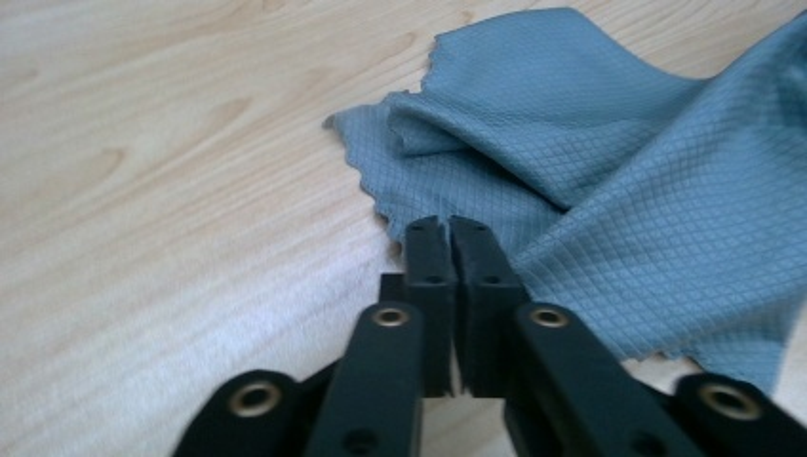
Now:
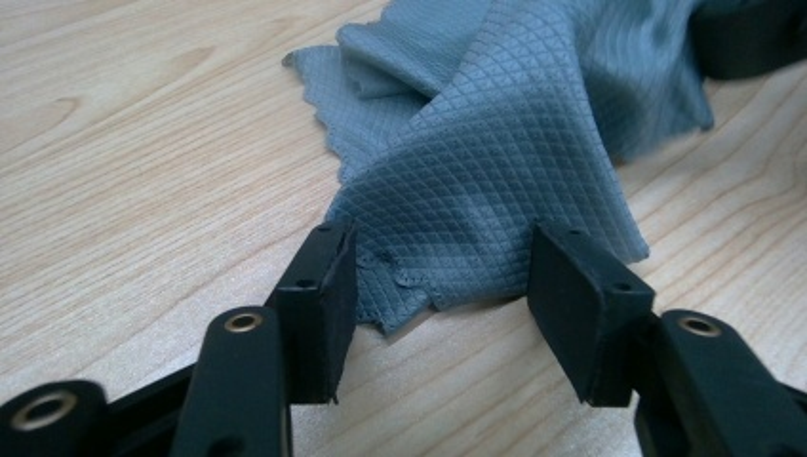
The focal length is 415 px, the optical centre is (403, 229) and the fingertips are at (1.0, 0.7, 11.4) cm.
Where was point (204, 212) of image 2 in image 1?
[254, 274]
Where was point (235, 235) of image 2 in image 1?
[285, 298]
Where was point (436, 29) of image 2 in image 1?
[480, 97]
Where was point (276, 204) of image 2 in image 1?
[322, 269]
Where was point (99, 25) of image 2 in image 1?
[138, 70]
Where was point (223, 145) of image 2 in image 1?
[267, 205]
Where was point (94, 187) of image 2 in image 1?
[145, 245]
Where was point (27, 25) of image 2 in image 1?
[66, 67]
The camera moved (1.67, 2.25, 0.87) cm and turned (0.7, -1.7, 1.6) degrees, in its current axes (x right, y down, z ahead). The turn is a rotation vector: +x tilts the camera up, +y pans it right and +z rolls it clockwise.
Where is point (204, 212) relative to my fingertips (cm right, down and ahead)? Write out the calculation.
Same point in image 1: (254, 274)
Lens distortion: small
Corrected for the turn = (254, 274) rotated by (-0.7, 1.7, -1.6) degrees = (269, 283)
Disparity in y = 283 − 212 = 71 px
Pixels from centre = 283 − 229 = 54 px
Depth = (focal length × move down − pixels from centre × move ahead) ÷ disparity = (415 × 2.25 − 54 × 0.87) ÷ 71 = (933.75 − 46.98) ÷ 71 = 886.77 ÷ 71 = 12.5 cm
Right of the camera = (x − centre x) × depth ÷ focal length = (204 − 403) × 12.5 ÷ 415 = -6.0 cm
Down from the camera = (y − centre y) × depth ÷ focal length = (212 − 229) × 12.5 ÷ 415 = -0.5 cm
From the fingertips = (right, down, depth) − fingertips = (-6.0, -0.5, 12.5) − (1.0, 0.7, 11.4) = (-7.0, -1.2, 1.1) cm
Would closing now pinch that exact spot? no
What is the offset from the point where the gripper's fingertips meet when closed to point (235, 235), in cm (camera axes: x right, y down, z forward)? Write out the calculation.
Same point in image 1: (285, 298)
Lens distortion: small
Corrected for the turn = (285, 298) rotated by (-0.7, 1.7, -1.6) degrees = (300, 306)
Disparity in y = 306 − 235 = 71 px
Pixels from centre = 306 − 229 = 77 px
Depth = (focal length × move down − pixels from centre × move ahead) ÷ disparity = (415 × 2.25 − 77 × 0.87) ÷ 71 = (933.75 − 66.99) ÷ 71 = 866.76 ÷ 71 = 12.2 cm
Right of the camera = (x − centre x) × depth ÷ focal length = (235 − 403) × 12.2 ÷ 415 = -4.9 cm
Down from the camera = (y − centre y) × depth ÷ focal length = (235 − 229) × 12.2 ÷ 415 = 0.2 cm
From the fingertips = (right, down, depth) − fingertips = (-4.9, 0.2, 12.2) − (1.0, 0.7, 11.4) = (-5.9, -0.5, 0.8) cm
Would closing now pinch that exact spot? no
